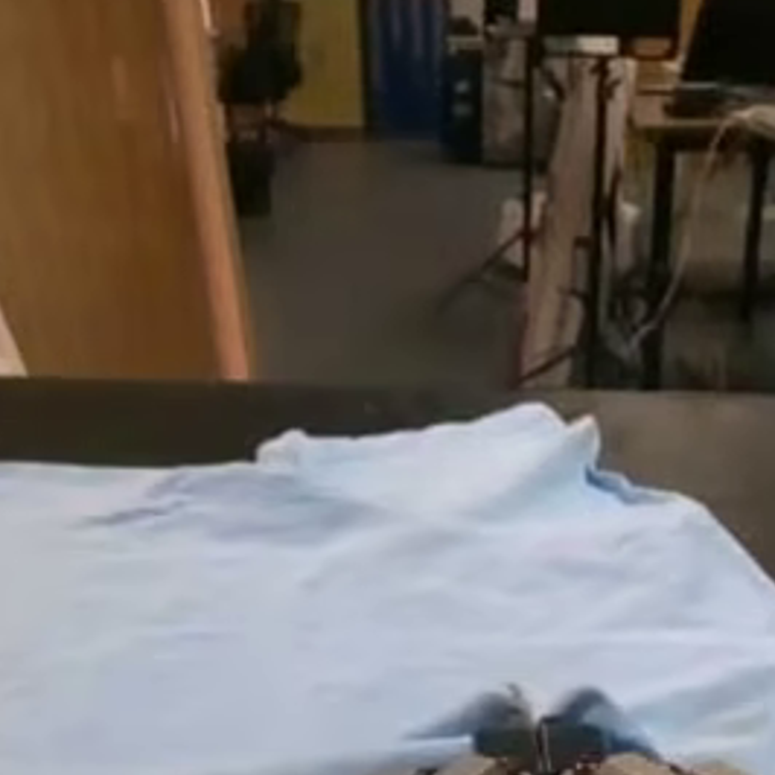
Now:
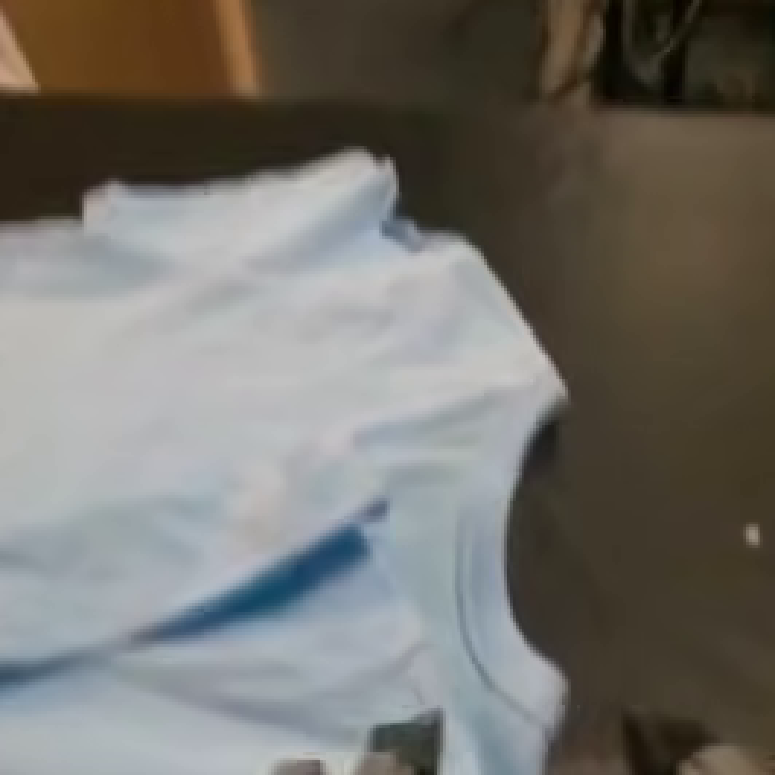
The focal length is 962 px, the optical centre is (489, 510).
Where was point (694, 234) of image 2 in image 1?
[764, 530]
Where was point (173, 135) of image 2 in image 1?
[148, 421]
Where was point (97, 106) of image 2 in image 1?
[67, 390]
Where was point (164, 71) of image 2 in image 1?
[156, 354]
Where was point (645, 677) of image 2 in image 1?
out of view
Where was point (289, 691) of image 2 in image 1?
out of view
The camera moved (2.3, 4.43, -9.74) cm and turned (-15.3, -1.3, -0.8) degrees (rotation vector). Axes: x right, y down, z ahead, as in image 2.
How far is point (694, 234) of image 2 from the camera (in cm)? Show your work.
In image 1: (764, 530)
Lens distortion: small
Without the rotation = (764, 530) rotated by (15.3, 1.3, 0.8) degrees = (798, 272)
Disparity in x = 798 - 694 = 104 px
Pixels from centre = 798 - 489 = 309 px
Depth = (focal length · move right - pixels from centre · move ahead) / disparity = (962 · 2.3 - 309 · (-9.74)) / 104 = (2212.6 - (-3009.66)) / 104 = 5222.26 / 104 = 50.2 cm
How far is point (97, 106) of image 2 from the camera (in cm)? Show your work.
In image 1: (67, 390)
Lens distortion: small
Without the rotation = (67, 390) rotated by (15.3, 1.3, 0.8) degrees = (67, 110)
Disparity in x = 67 - 97 = -30 px
Pixels from centre = 67 - 489 = -422 px
Depth = (focal length · move right - pixels from centre · move ahead) / disparity = (962 · 2.3 - (-422) · (-9.74)) / (-30) = (2212.6 - 4110.28) / (-30) = -1897.68 / (-30) = 63.3 cm
